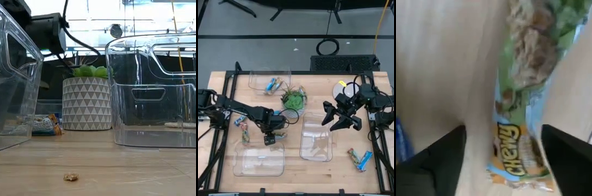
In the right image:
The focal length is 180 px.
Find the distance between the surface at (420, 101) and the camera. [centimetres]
approx. 9.5 cm
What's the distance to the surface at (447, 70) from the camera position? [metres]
approx. 0.093 m
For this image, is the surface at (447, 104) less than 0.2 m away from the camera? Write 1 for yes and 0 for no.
1
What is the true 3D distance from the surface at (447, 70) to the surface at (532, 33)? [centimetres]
approx. 4.6 cm
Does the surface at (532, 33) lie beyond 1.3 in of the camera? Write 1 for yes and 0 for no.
1
